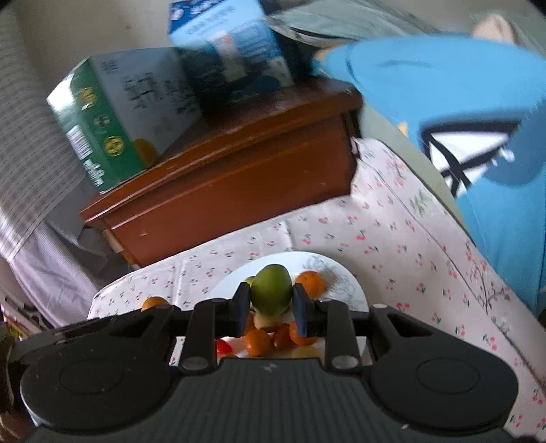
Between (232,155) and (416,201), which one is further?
(232,155)

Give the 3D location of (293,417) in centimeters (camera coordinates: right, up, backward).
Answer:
(0.5, -3.7, -4.0)

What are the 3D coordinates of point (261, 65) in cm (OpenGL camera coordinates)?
(-1.6, 33.0, -43.5)

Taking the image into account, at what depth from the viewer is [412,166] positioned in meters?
0.223

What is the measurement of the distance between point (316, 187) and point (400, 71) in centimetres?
23.6

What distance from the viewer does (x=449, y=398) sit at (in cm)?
3.6

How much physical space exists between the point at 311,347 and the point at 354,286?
3.20 inches

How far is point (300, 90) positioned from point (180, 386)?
419 millimetres

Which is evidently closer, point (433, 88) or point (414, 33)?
point (433, 88)

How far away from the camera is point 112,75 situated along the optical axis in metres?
0.263

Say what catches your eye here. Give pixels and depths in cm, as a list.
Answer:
- green fruit (271, 295): 13.5 cm

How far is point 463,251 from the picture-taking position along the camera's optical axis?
164 mm

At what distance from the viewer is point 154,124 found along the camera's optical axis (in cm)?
36.2

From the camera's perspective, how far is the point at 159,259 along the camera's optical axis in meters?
0.452

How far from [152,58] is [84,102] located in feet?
0.638

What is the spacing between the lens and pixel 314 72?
444 mm

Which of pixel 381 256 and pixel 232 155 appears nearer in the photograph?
pixel 381 256

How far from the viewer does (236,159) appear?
0.347 meters
